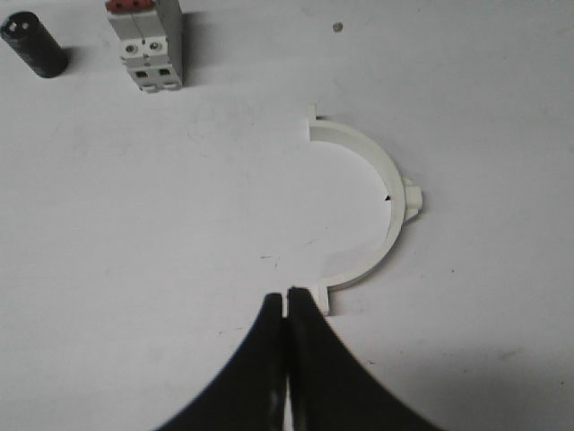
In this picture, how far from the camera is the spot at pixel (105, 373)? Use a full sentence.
The depth of the spot at pixel (105, 373) is 28.2cm.
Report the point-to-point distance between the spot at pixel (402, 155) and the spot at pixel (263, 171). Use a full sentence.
Going straight from the spot at pixel (402, 155) to the spot at pixel (263, 171) covers 10.3cm.
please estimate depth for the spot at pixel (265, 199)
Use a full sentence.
The distance between the lens and the spot at pixel (265, 199) is 31.9cm.
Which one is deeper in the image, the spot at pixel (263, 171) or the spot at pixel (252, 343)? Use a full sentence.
When the spot at pixel (252, 343) and the spot at pixel (263, 171) are compared by camera distance, the farther is the spot at pixel (263, 171).
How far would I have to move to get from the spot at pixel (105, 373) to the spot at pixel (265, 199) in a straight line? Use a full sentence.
As the crow flies, the spot at pixel (105, 373) to the spot at pixel (265, 199) is 15.3cm.
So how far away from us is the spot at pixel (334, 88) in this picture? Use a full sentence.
The photo places the spot at pixel (334, 88) at a depth of 35.0cm.
